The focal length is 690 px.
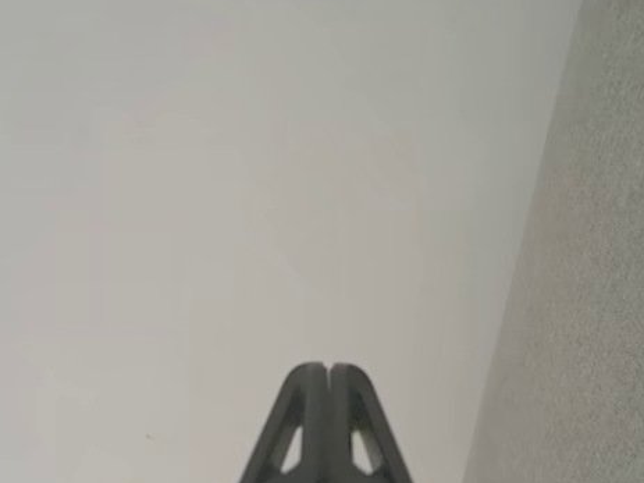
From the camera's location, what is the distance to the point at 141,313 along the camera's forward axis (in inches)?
24.08

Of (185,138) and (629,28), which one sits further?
(185,138)

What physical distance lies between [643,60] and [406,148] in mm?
319

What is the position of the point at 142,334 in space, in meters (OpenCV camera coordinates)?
(-0.163, 0.085, 0.620)

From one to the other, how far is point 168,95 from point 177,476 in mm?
380

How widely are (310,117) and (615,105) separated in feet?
1.041

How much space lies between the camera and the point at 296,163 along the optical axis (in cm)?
56.4

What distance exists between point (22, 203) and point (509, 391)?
1.412 feet

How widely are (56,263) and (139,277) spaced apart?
0.076m

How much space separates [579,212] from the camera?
0.298 metres

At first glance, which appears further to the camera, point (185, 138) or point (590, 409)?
point (185, 138)

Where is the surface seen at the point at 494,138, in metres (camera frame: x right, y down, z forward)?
(0.147, -0.087, 0.583)

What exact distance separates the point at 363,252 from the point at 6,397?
36.8cm

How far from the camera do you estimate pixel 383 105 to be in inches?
21.81

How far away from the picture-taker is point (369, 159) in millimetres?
563

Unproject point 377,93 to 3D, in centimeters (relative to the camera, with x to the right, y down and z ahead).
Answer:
(4.6, -11.9, 55.7)

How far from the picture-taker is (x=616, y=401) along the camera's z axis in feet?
0.828

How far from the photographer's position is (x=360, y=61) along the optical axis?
0.551 m

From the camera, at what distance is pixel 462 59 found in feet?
1.836

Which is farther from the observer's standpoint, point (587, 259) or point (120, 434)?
point (120, 434)

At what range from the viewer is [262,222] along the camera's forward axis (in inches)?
22.67
